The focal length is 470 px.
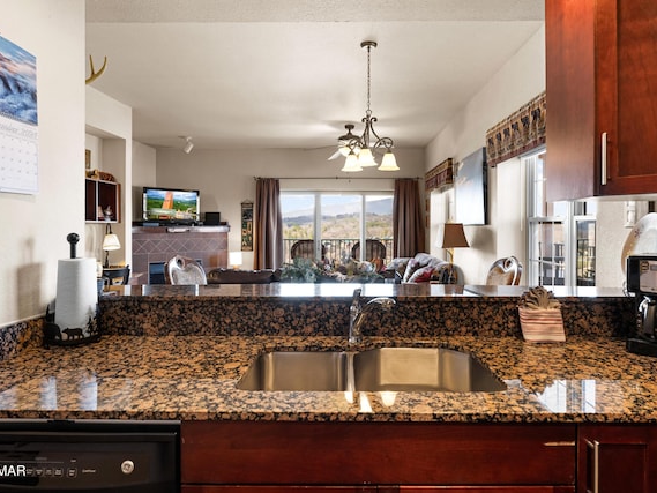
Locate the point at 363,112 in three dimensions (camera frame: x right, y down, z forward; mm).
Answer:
(424, -1629, 5751)

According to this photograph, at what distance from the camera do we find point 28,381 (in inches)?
44.6

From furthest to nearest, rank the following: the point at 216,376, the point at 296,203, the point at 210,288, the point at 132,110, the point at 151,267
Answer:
the point at 296,203 > the point at 151,267 > the point at 132,110 > the point at 210,288 > the point at 216,376

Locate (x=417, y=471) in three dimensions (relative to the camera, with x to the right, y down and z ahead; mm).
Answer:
(181, 457, 956)

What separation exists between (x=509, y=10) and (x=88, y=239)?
204 inches

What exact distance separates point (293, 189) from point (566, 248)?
5667 mm

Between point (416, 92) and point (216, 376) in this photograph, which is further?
point (416, 92)

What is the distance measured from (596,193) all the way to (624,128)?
0.57ft

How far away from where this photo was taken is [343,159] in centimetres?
827

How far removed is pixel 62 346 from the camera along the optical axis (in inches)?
56.5

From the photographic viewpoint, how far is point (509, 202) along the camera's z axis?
13.4 ft

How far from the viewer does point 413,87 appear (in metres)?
4.72

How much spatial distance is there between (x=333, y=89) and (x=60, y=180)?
370cm

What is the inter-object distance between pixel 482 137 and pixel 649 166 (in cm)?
373

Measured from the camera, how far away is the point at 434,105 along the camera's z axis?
5.40 m

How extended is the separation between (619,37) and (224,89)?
4243 mm

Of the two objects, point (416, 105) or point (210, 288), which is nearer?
point (210, 288)

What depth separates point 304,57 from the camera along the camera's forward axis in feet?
13.0

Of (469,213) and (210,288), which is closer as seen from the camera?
(210,288)

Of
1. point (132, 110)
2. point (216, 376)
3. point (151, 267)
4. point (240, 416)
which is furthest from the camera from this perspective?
point (151, 267)

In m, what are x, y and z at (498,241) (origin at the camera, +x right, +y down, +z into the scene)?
(1.54, -0.04, 4.26)

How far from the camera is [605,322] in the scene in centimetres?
153

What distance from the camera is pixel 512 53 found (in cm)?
381
